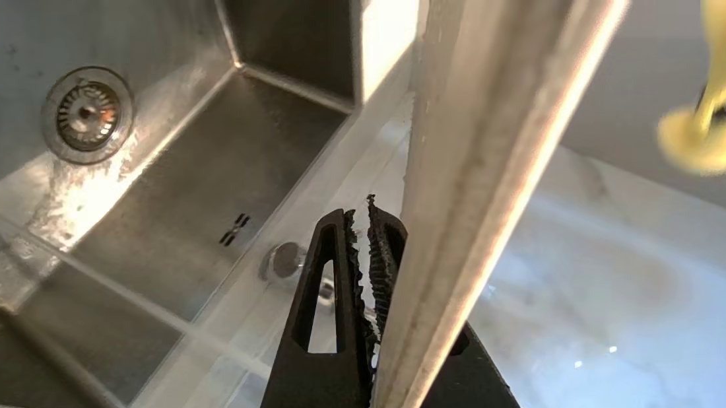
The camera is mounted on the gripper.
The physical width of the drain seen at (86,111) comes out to 10.7 centimetres.
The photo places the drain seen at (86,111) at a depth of 48.9 centimetres.
